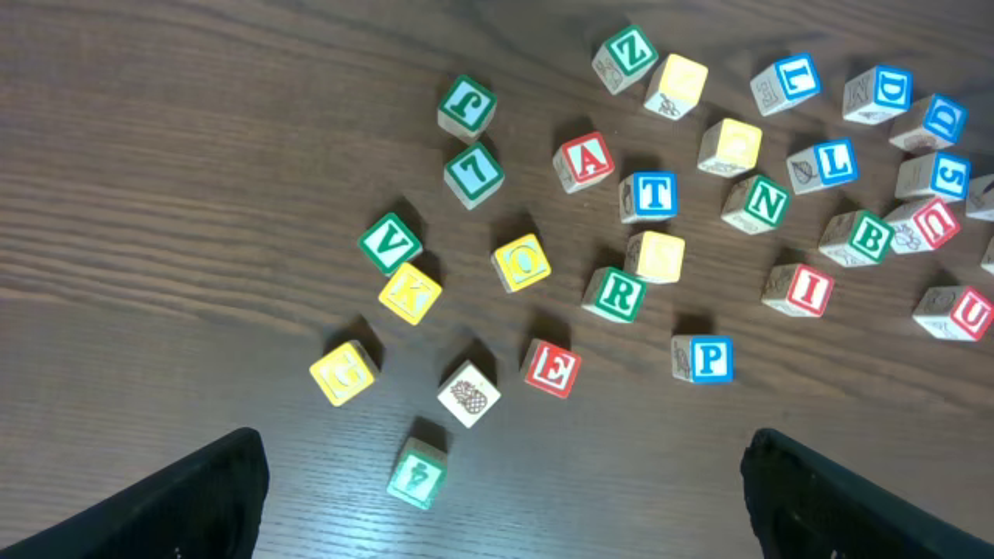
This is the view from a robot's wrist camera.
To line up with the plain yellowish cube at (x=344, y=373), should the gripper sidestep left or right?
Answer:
left
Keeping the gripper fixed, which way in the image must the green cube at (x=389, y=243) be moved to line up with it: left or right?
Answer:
right
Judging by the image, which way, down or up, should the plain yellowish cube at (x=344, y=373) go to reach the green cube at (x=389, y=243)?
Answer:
up
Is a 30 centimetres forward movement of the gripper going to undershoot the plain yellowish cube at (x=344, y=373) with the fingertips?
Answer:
no
